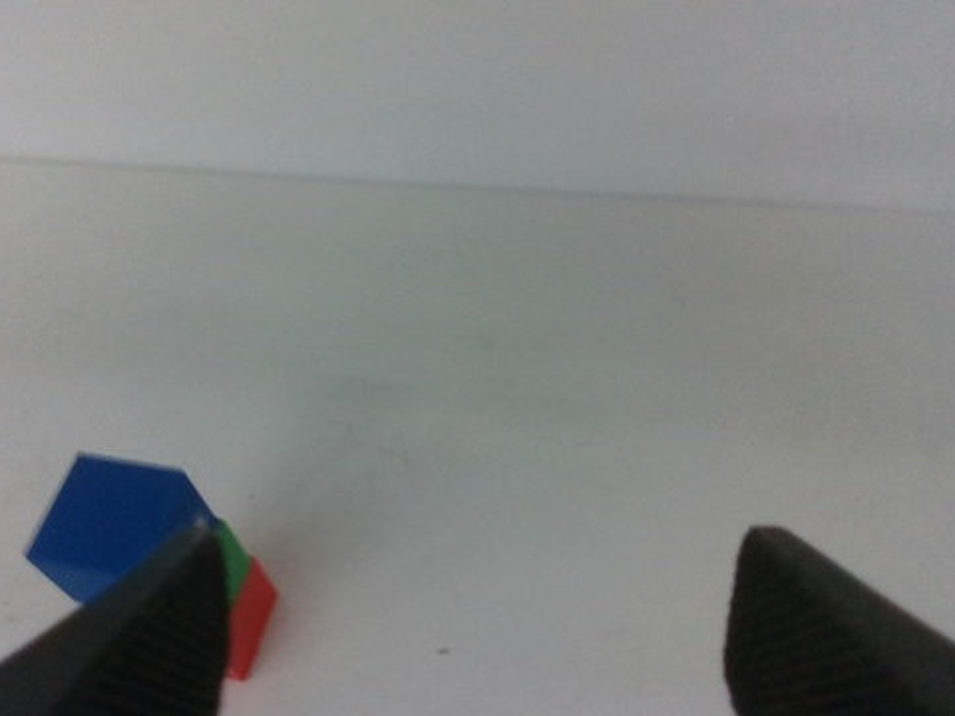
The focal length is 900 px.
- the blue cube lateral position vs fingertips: left by 5.1 inches
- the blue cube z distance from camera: 14.9 inches
